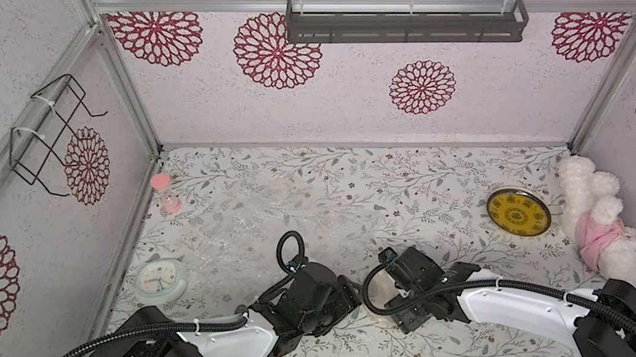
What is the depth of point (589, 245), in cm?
95.2
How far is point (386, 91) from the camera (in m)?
1.157
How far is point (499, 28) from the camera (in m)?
0.899
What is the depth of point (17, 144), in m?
0.725
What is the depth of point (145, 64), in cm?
107.3
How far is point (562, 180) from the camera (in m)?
1.058
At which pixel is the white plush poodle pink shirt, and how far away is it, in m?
(593, 207), 0.938 m
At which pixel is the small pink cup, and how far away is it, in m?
(171, 204), 1.083 m
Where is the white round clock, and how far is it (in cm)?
(162, 280), 94.5 cm
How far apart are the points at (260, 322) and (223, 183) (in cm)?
59.6
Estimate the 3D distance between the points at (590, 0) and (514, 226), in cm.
51.4
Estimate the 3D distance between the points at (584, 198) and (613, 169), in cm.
19.3
